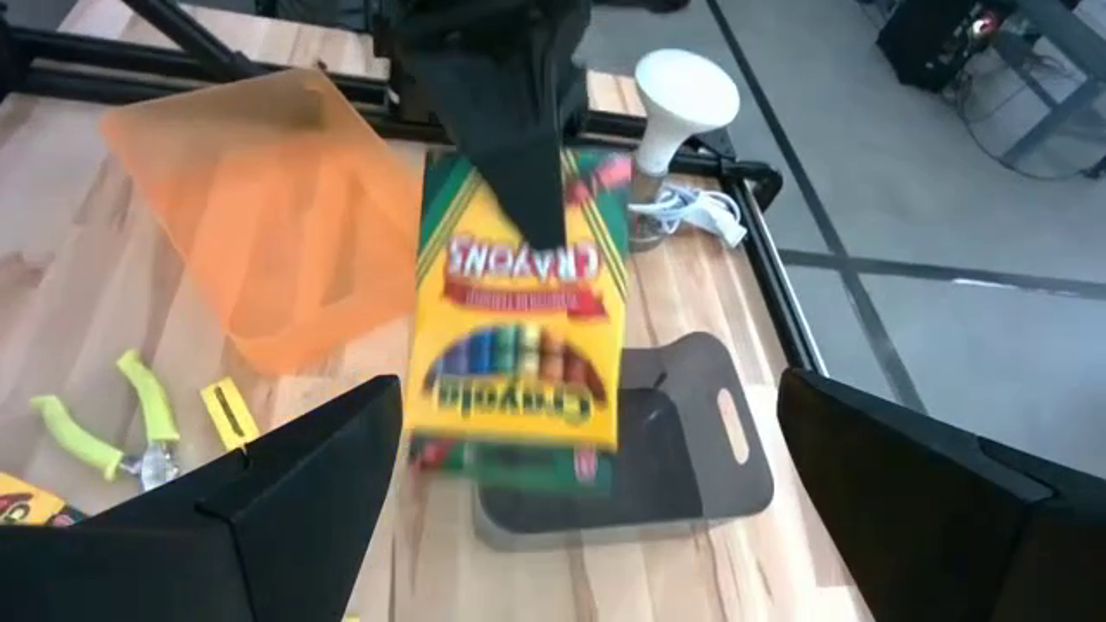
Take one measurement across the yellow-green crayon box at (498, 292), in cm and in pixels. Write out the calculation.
Physical size ~ 6.8 cm
Edges: (419, 287), (624, 301)
Size in the image = sqrt((624 - 419)**2 + (301 - 287)**2) = 205 px
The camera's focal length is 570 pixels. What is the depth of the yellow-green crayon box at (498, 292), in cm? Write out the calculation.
Distance from the camera = focal length * physical size / size in the image = 570 * 6.8 / 205 = 18.9 cm
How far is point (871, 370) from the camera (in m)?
1.749
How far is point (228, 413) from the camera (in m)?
0.383
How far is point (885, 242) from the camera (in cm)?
214.1
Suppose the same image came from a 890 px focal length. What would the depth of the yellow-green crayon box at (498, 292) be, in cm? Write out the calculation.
Distance from the camera = focal length * physical size / size in the image = 890 * 6.8 / 205 = 29.5 cm
